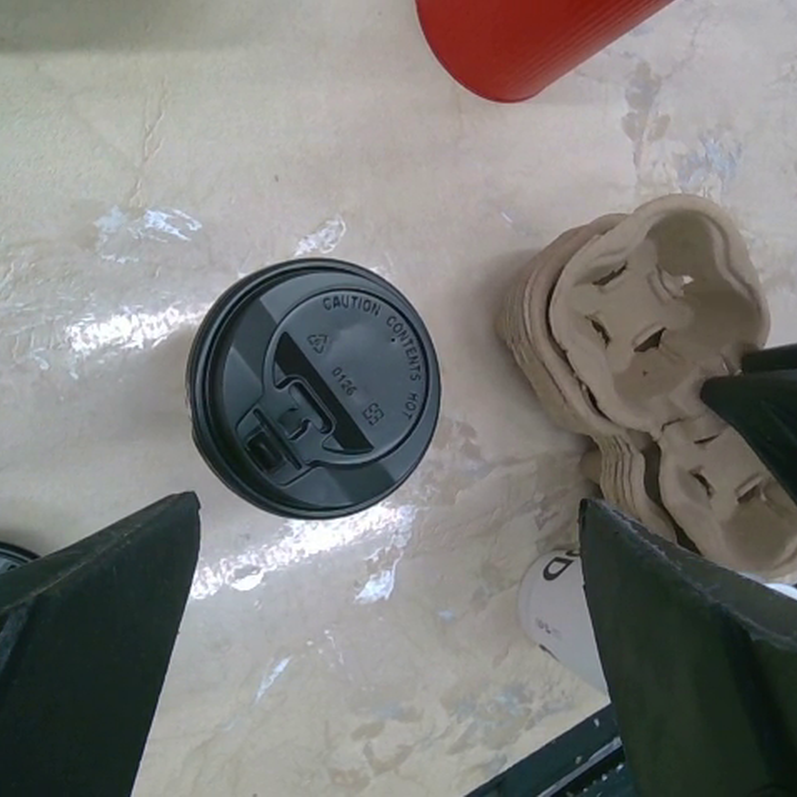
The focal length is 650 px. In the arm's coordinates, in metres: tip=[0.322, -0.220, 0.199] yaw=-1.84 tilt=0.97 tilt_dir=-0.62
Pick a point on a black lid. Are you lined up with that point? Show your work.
Black lid: pixel (314, 384)
Where the gripper would land if lowered straight down: (301, 487)
Gap right in the image ≈ 0.005 m
Gap up in the image ≈ 0.034 m
Image right, in the arm's axes = (cos(yaw), sin(yaw)) = (cos(-1.84), sin(-1.84)) = (-0.266, -0.964)
Image up, in the arm's axes = (-sin(yaw), cos(yaw)) = (0.964, -0.266)
Move = gap right · image right + gap up · image up = 0.005 · (-0.266, -0.964) + 0.034 · (0.964, -0.266) = (0.031, -0.014) m
New position = tip + move = (0.322, -0.220) + (0.031, -0.014) = (0.353, -0.234) m
Distance to move = √(0.031² + (-0.014)²) = 0.034 m
Lined up (within 0.02 m)? 0.034 ≥ 0.02, so no
